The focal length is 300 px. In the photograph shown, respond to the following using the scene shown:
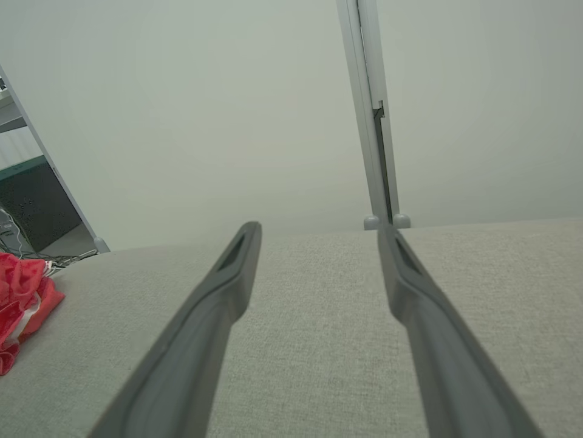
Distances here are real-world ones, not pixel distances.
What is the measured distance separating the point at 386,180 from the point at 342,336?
0.487m

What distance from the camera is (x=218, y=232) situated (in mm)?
893

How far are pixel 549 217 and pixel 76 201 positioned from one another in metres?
1.346

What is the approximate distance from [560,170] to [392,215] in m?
0.343

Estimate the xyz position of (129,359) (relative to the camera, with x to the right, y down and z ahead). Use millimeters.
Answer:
(-156, 136, 299)

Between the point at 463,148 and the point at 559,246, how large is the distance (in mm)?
332

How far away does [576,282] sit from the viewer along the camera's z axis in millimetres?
229

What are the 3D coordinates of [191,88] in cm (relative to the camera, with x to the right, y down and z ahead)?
(-22.9, -30.0, 69.8)

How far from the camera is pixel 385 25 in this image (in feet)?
1.664

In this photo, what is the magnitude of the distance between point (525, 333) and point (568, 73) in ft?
1.656

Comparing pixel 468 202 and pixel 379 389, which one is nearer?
pixel 379 389

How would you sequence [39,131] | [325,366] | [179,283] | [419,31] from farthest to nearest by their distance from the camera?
[39,131], [419,31], [179,283], [325,366]

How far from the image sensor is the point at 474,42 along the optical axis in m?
0.470

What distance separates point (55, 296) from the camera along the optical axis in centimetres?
44.7

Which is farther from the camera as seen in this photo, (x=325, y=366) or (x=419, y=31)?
(x=419, y=31)

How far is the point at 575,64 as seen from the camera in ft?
1.408

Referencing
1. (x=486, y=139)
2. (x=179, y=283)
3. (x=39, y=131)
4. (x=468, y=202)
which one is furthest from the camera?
(x=39, y=131)

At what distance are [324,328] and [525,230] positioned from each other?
27.1 centimetres

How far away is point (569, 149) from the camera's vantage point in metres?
0.489

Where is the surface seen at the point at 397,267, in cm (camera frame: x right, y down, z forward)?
(3.0, 1.4, 8.1)

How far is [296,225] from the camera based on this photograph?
786 mm

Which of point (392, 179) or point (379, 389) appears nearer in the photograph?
point (379, 389)

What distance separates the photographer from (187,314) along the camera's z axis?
0.073 m
